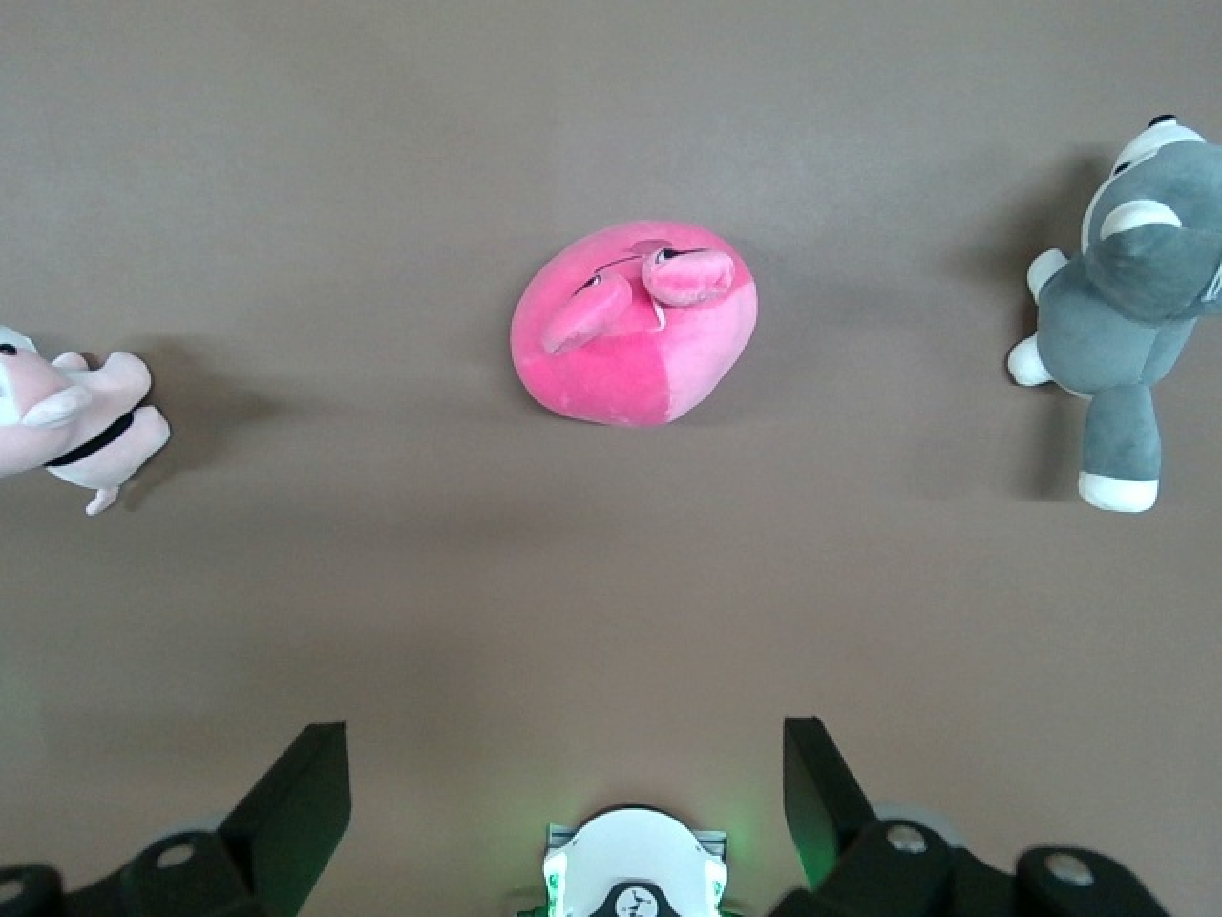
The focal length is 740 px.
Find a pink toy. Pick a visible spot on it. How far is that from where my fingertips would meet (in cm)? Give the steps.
Where the fingertips would meet: at (567, 730), depth ≈ 16.4 cm
Pink toy: at (634, 319), depth ≈ 48.1 cm
Forward = object depth - fingertip depth = 48.1 - 16.4 = 31.7 cm
Right of the fingertips ≈ 2.3 cm
Down from the fingertips ≈ -15.2 cm
Straight-line distance = √(forward² + right² + down²) = √(31.7² + 2.3² + (-15.2)²) = 35.2 cm
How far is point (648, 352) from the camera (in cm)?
49.8
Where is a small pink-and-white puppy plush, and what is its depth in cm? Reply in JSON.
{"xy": [73, 421], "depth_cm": 55.5}
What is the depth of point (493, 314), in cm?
63.7
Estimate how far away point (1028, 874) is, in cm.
9.7
